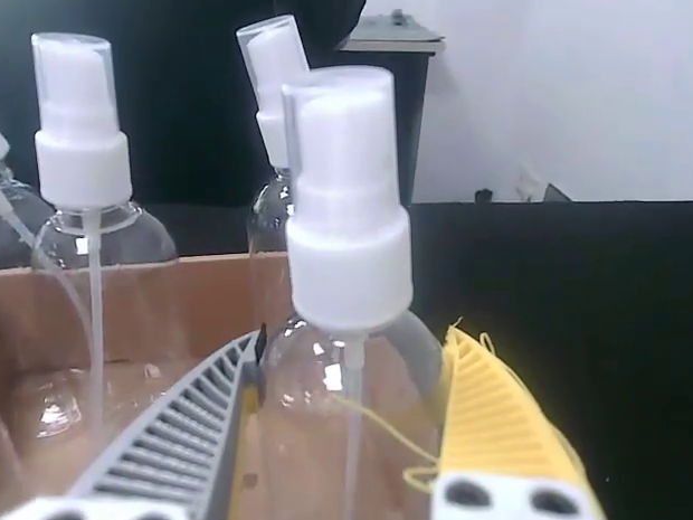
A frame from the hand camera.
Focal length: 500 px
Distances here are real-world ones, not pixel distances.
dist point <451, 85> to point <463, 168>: 10.4 in
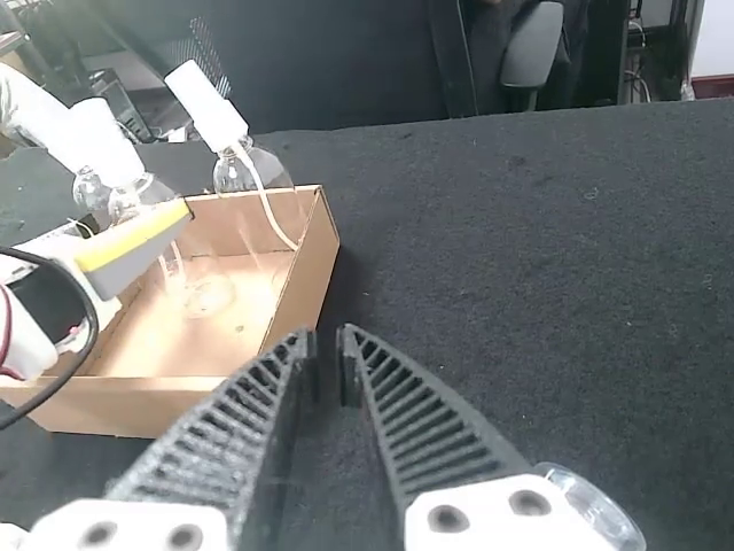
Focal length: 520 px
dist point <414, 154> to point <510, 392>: 9.8 in
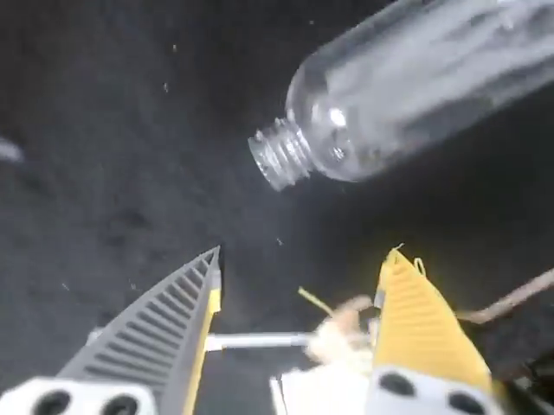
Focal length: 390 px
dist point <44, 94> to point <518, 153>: 7.9 in
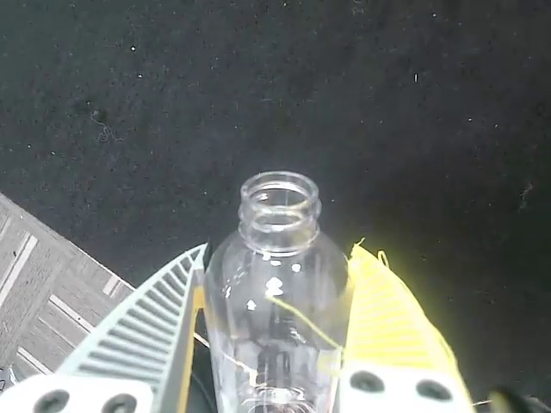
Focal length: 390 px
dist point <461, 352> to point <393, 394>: 6.2 in
